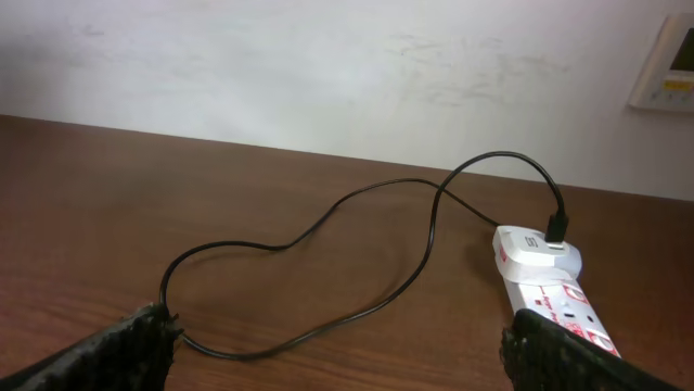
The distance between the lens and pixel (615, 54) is 51.1 centimeters.
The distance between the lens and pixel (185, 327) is 29.9 centimeters.
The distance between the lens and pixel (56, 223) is 41.7 centimeters.
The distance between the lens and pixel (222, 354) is 27.7 centimeters.
